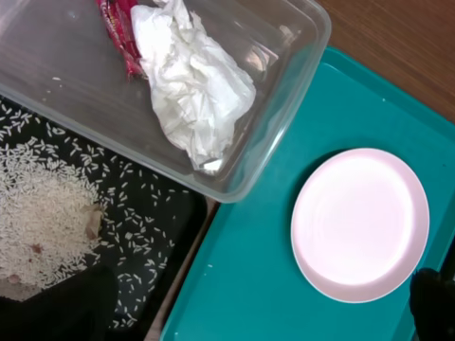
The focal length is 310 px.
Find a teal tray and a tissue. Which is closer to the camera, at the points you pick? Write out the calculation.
Teal tray: at (248, 298), depth ≈ 35.9 cm
Tissue: at (202, 88), depth ≈ 30.0 cm
Depths: 30.0 < 35.9
Answer: tissue
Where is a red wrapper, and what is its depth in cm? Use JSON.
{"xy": [122, 17], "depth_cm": 27.2}
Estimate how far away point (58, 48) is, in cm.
29.8
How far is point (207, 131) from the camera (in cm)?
30.4
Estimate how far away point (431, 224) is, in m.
0.42
